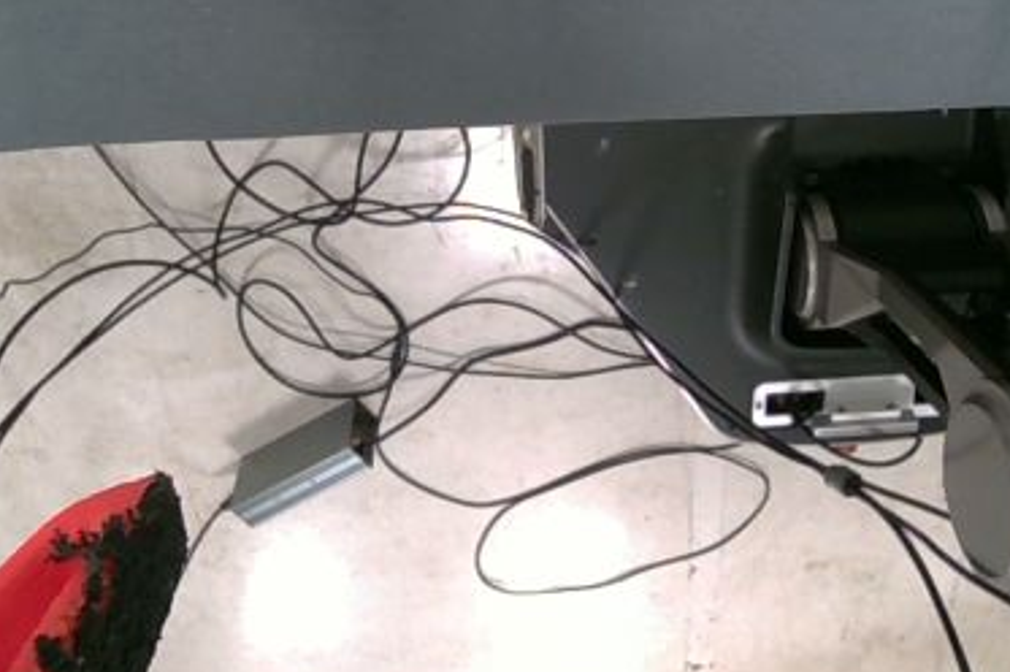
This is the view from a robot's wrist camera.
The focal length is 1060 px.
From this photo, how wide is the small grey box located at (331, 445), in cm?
Roughly 9.1 cm

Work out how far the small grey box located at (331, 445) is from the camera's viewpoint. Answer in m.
Roughly 1.374 m

